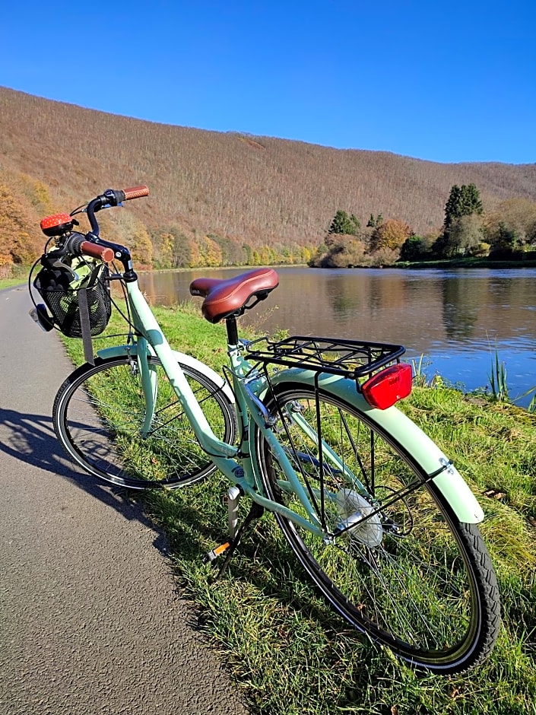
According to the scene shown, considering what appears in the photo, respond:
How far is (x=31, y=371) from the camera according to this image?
5.93 meters

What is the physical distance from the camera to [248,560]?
7.06ft

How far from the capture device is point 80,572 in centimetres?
217

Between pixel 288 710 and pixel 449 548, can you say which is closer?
pixel 288 710

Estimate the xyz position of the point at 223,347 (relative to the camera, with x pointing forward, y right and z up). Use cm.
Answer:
(780, -75, 17)

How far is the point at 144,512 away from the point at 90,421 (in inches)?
54.0

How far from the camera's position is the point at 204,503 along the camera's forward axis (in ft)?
8.60

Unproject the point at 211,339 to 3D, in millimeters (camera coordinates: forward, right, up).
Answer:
(8594, -1053, 334)

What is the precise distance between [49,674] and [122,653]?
0.25 metres

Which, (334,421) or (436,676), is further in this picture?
(334,421)

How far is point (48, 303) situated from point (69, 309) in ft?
0.38

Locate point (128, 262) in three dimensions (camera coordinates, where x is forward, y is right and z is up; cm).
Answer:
(240, -73, 50)

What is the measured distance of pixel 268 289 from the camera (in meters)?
1.94

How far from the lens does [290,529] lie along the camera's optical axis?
2035mm

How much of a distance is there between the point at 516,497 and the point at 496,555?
2.33 ft

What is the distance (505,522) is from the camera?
2.35 metres

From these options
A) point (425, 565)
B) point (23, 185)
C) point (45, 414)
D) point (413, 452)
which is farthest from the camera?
point (23, 185)

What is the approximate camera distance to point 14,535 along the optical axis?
8.07ft

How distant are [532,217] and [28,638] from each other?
61.0 meters

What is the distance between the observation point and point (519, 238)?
166 ft

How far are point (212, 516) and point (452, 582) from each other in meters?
1.23

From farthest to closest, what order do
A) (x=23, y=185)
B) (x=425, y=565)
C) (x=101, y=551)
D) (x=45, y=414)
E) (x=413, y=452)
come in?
1. (x=23, y=185)
2. (x=45, y=414)
3. (x=101, y=551)
4. (x=425, y=565)
5. (x=413, y=452)

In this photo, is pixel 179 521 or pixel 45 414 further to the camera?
pixel 45 414
